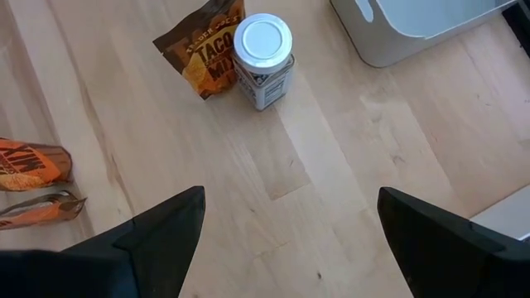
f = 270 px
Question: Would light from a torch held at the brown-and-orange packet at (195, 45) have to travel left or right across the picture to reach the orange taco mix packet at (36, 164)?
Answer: Left.

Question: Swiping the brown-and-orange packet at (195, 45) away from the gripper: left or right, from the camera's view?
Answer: Left.

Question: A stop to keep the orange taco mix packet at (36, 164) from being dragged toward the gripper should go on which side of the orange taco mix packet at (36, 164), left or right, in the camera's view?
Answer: Right.

